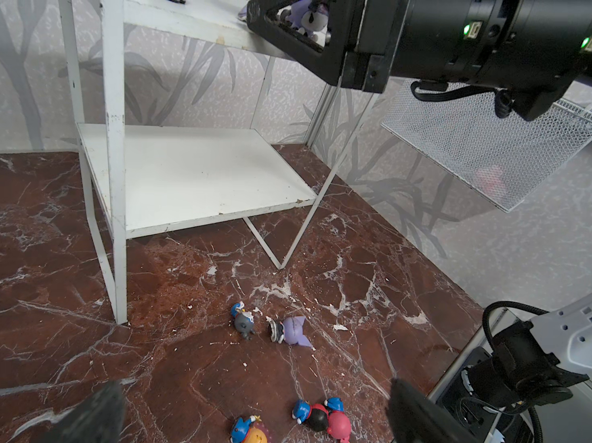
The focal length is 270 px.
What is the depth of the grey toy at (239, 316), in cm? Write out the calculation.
Real size ≈ 4.8 cm
Endpoints: (232, 306), (252, 333)
Apparent size = √((252 - 232)² + (333 - 306)²) = 34 px
Distance from the camera = focal length · real size / apparent size = 270 · 4.8 / 34 = 38.1 cm
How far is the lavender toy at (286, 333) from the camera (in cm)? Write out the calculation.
Real size ≈ 4.7 cm
Endpoints: (271, 335), (302, 331)
Apparent size = √((302 - 271)² + (335 - 331)²) = 31 px
Distance from the camera = focal length · real size / apparent size = 270 · 4.7 / 31 = 40.9 cm
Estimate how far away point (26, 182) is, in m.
0.48
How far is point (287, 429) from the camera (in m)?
0.34
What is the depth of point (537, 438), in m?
0.44
